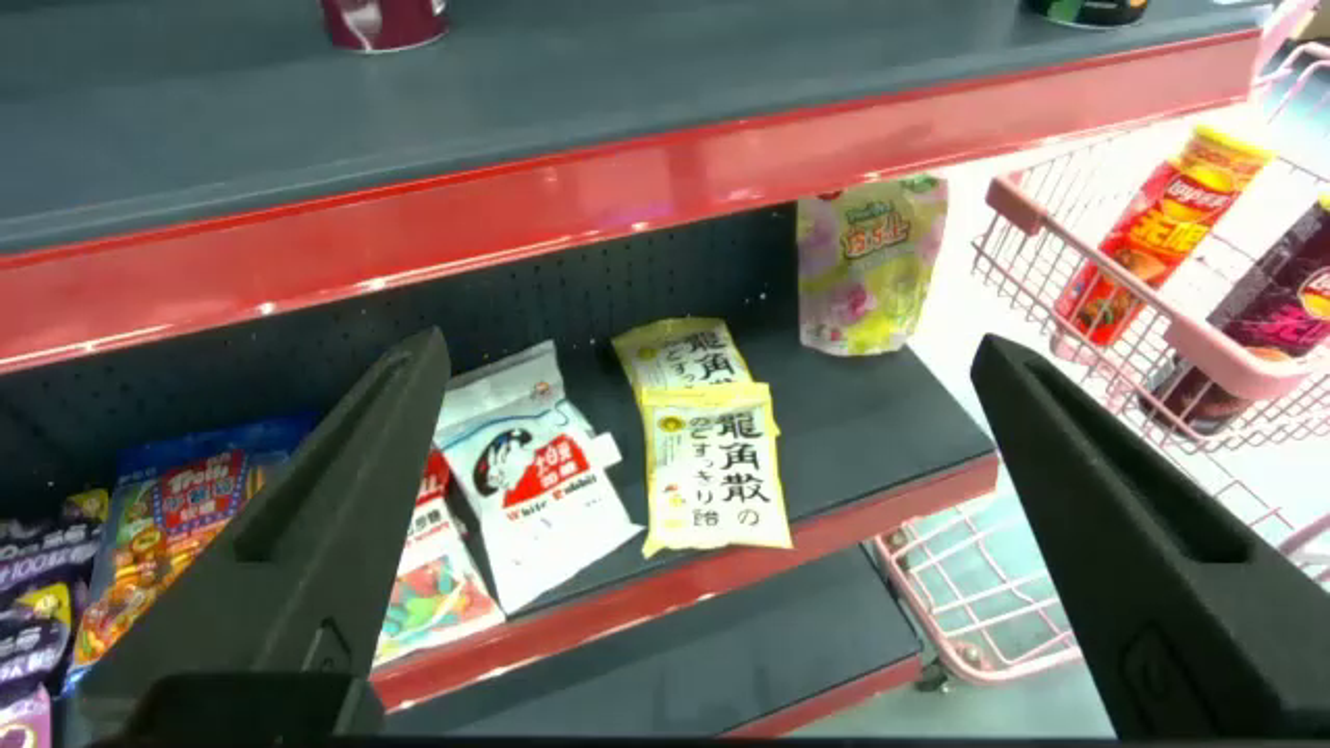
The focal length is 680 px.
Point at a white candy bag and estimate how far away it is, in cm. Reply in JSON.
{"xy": [524, 449], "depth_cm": 63.1}
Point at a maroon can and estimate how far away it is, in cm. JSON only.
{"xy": [1272, 312], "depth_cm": 50.5}
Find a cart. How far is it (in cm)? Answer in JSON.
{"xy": [963, 562], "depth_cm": 114.8}
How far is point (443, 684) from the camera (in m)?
0.567
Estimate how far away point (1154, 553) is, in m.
0.081
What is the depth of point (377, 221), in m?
0.275
